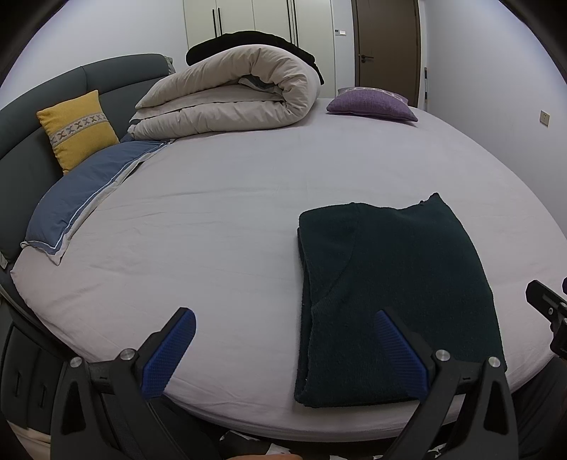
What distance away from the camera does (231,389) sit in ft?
0.57

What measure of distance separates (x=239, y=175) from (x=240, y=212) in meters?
0.14

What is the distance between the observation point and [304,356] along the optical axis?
18.4 centimetres

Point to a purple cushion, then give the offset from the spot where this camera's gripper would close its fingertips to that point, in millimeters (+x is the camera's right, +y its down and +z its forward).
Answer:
(372, 104), offset (391, -652, 627)

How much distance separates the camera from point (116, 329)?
21.4 centimetres

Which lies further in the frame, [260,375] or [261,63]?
[261,63]

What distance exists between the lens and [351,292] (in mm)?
205

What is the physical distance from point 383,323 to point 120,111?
1.49m

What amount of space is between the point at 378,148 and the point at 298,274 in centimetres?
48.2

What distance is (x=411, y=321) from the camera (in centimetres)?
17.3

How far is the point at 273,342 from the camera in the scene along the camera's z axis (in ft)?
0.68

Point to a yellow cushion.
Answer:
(76, 127)

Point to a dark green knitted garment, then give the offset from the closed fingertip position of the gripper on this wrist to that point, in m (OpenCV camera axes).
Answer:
(393, 290), offset (0.112, 0.012, 0.069)

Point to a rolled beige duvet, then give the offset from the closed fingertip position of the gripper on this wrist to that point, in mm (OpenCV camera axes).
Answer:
(230, 99), offset (-207, -601, 562)

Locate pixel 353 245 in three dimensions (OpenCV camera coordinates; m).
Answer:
(0.082, 0.001, 0.248)

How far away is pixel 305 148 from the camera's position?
0.56 m

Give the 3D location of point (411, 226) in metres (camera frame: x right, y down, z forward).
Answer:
(0.167, -0.024, 0.249)

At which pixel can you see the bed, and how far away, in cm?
(220, 219), 35.6 cm

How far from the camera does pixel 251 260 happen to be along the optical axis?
0.29m

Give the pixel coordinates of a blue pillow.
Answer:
(85,191)

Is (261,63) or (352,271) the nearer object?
(352,271)

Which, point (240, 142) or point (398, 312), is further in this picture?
point (240, 142)

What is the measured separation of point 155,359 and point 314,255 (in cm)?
19.8
